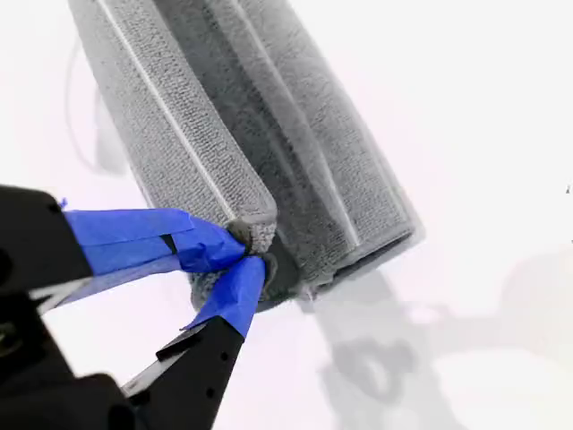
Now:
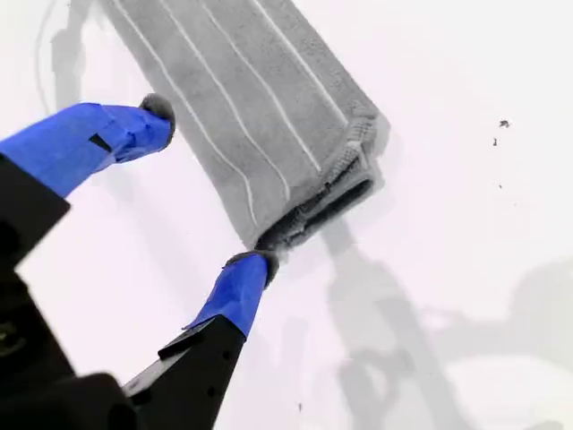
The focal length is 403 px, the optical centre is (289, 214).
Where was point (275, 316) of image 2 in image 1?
[301, 374]
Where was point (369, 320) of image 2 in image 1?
[410, 385]
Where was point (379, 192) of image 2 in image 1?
[419, 242]
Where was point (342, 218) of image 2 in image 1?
[376, 269]
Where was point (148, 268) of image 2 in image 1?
[157, 313]
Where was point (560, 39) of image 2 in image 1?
out of view
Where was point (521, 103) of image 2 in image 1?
out of view
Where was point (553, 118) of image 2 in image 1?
out of view
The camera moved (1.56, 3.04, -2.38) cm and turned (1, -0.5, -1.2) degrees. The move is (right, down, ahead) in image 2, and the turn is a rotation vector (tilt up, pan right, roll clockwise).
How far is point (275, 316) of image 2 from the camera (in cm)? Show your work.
In image 1: (301, 374)
Lens distortion: small
With the camera's turn undone = (301, 374) rotated by (-1, 0.5, 1.2) degrees = (301, 382)
Shift in y = 382 - 316 = 66 px
Pixels from centre = 382 - 214 = 168 px
Depth = (focal length * move down - pixels from centre * move ahead) / shift = (403 * 3.04 - 168 * (-2.38)) / 66 = (1225.12 - (-399.84)) / 66 = 1624.96 / 66 = 24.6 cm
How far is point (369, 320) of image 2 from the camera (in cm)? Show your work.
In image 1: (410, 385)
Lens distortion: small
With the camera's turn undone = (410, 385) rotated by (-1, 0.5, 1.2) degrees = (411, 396)
Shift in y = 396 - 320 = 76 px
Pixels from centre = 396 - 214 = 182 px
Depth = (focal length * move down - pixels from centre * move ahead) / shift = (403 * 3.04 - 182 * (-2.38)) / 76 = (1225.12 - (-433.16)) / 76 = 1658.28 / 76 = 21.8 cm
